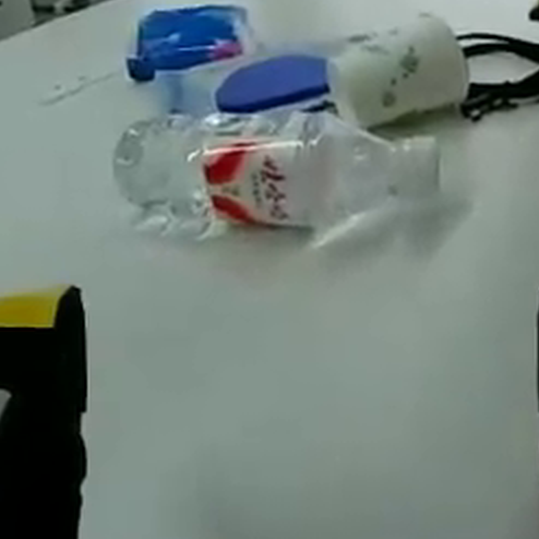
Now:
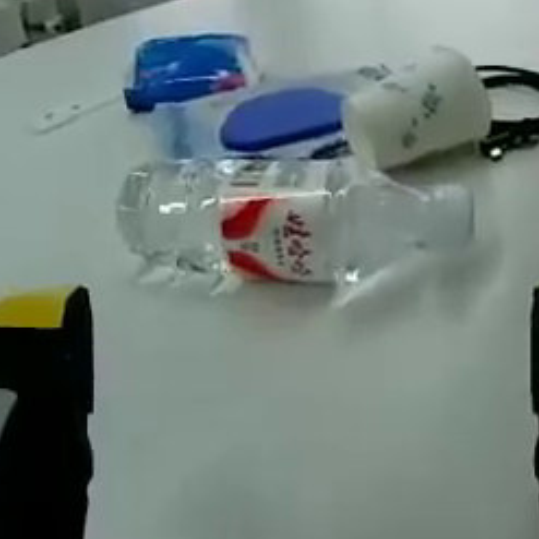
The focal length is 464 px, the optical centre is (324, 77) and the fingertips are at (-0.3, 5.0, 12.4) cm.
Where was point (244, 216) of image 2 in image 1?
[225, 163]
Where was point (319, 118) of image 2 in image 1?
[309, 82]
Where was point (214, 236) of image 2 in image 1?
[200, 183]
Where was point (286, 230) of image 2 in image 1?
[263, 174]
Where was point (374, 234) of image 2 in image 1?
[348, 182]
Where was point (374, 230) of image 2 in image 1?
[348, 178]
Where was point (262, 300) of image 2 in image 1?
[246, 243]
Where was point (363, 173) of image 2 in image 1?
[342, 127]
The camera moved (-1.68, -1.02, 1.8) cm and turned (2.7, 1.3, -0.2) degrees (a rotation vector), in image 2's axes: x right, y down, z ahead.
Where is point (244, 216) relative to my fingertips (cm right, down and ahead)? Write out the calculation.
In image 1: (225, 163)
Lens distortion: small
With the camera's turn undone = (225, 163) rotated by (-2.7, -1.3, 0.2) degrees = (213, 186)
Parallax in x = 213 - 244 = -31 px
Pixels from centre = 213 - 324 = -111 px
Depth = (focal length · move right - pixels from centre · move ahead) / parallax = (464 · (-1.68) - (-111) · 1.8) / (-31) = (-779.52 - (-199.8)) / (-31) = -579.72 / (-31) = 18.7 cm
Right of the camera ≈ -3.4 cm
Down from the camera ≈ 5.9 cm
Offset = (right, down, depth) - fingertips = (-3.4, 5.9, 18.7) - (-0.3, 5.0, 12.4) = (-3.1, 0.9, 6.3) cm
Between the fingers? no
